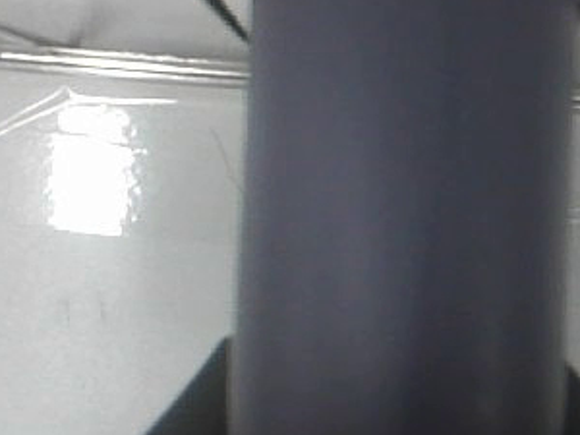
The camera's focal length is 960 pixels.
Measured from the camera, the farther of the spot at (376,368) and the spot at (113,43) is the spot at (113,43).
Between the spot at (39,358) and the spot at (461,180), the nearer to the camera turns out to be the spot at (461,180).
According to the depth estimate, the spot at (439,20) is nine centimetres from the camera.
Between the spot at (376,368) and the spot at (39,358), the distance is twelve centimetres.
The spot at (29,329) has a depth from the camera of nineteen centimetres.
